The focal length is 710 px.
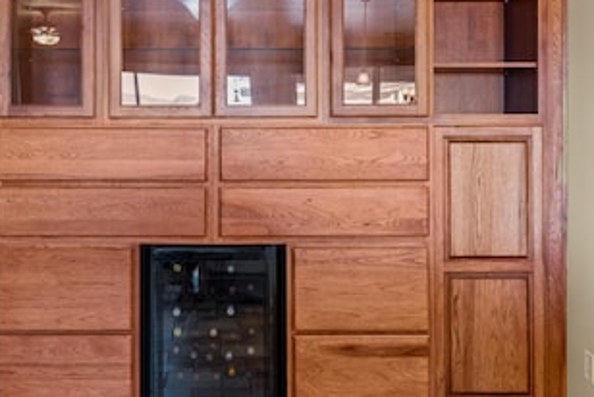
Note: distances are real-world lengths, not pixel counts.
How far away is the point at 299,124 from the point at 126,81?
731 millimetres

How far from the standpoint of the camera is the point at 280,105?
9.52 ft

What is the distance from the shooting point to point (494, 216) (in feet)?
10.4

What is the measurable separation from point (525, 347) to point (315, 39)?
159 cm

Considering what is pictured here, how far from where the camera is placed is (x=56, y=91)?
280cm

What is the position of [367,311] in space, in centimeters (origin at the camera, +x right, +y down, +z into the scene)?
(27, 45, 299)

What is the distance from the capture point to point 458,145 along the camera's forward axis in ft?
10.2

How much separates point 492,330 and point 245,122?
1391 mm

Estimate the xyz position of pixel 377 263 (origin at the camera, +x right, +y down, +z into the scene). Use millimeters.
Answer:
(314, 253, 2981)

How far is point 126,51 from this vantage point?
111 inches

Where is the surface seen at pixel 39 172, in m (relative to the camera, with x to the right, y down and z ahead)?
(-1.04, -0.10, 2.78)

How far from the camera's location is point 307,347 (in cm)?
297

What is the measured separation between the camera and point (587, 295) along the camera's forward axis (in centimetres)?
305

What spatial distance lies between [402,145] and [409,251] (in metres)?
0.43

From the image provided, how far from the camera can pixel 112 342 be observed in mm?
2877

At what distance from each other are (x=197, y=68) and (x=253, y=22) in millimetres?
304

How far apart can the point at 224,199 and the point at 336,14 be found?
34.8 inches

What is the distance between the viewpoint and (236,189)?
9.46 feet
